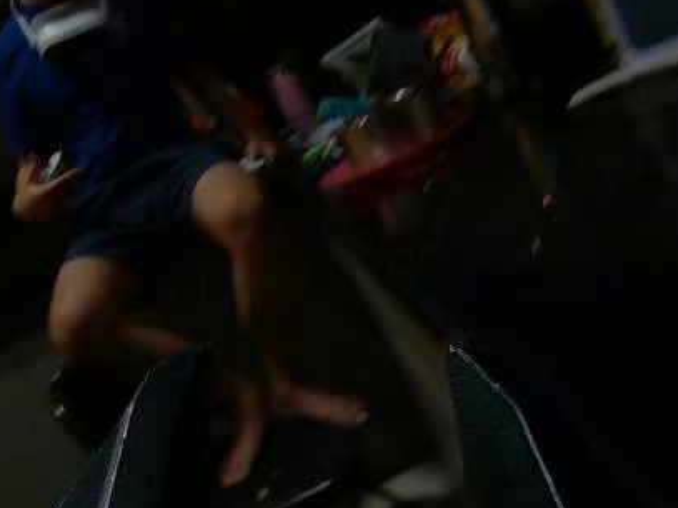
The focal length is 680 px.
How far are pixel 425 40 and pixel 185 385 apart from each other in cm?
94.1

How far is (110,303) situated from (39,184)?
0.35m

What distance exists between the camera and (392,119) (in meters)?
0.83

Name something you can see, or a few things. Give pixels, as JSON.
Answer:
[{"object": "seated person", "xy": [125, 159]}]

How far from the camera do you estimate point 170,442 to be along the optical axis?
8.0 centimetres

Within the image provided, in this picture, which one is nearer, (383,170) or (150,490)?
(150,490)

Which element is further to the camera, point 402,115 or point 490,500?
point 402,115

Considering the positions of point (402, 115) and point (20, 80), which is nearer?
point (402, 115)

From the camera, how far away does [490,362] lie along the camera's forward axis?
3.89 inches

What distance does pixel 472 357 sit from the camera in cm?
10.1

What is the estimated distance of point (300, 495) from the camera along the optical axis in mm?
1059

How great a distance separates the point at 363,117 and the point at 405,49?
0.16 m

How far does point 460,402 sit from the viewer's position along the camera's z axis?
10.8cm

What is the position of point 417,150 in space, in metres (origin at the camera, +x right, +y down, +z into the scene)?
(0.090, -0.121, 0.805)

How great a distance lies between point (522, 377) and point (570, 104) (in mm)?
685

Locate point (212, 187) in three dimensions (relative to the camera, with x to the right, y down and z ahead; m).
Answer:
(-0.219, -0.114, 1.147)

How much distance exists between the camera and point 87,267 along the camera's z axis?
1169 mm

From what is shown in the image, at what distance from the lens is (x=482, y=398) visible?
96 millimetres
